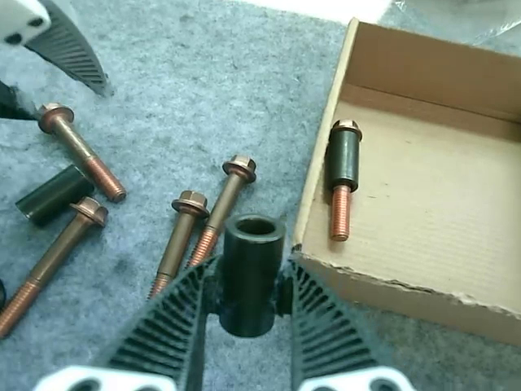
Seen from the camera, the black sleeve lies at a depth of 110mm.
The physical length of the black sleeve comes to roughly 39mm.
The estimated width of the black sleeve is 19mm.
